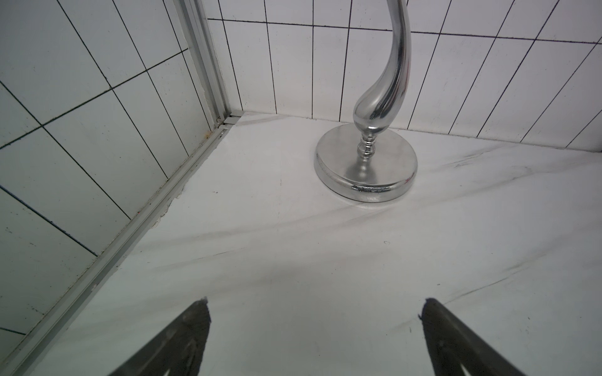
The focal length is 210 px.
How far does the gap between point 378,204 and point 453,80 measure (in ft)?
0.801

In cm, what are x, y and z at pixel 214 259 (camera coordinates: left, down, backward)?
(9.4, 6.7, -21.2)

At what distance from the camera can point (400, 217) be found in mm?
249

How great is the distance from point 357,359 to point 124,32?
41.7 centimetres

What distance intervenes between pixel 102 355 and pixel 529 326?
0.344 meters

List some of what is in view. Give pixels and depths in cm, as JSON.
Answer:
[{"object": "silver stand", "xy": [364, 169], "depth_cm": 27.1}]

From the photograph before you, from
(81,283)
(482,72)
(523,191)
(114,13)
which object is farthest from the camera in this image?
(482,72)

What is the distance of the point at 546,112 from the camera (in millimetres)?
343

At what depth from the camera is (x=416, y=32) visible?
309mm

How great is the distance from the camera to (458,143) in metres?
0.350

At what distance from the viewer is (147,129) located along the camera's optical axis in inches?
12.05

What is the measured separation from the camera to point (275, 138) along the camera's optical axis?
35.7 cm

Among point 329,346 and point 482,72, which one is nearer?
point 329,346

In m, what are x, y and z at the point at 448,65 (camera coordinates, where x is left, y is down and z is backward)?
(-0.217, -0.178, -0.327)

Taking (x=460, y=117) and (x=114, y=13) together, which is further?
(x=460, y=117)

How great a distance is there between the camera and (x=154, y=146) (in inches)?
12.48

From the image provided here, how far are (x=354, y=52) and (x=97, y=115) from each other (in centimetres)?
35.5

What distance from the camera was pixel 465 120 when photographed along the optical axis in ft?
1.217
